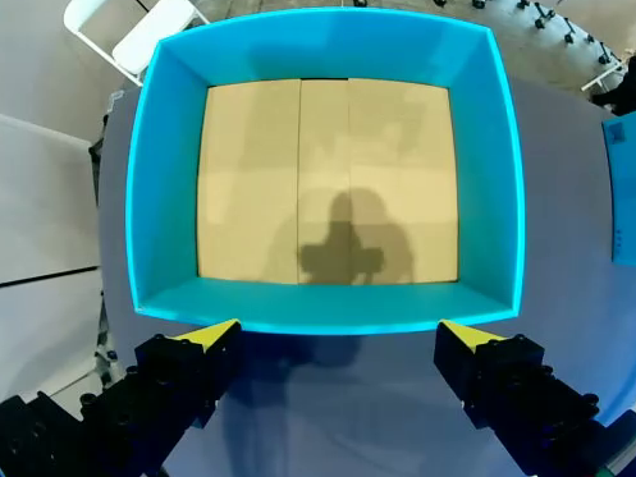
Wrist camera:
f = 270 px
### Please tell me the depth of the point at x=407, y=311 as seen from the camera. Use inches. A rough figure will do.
9 in.

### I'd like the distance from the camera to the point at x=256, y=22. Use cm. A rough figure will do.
21 cm.

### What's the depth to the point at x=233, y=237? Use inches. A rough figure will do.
14 in.

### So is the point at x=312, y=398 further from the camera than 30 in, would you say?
Nope.

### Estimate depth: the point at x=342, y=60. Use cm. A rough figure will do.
28 cm.

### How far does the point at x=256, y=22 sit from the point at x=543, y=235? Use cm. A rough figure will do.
49 cm.

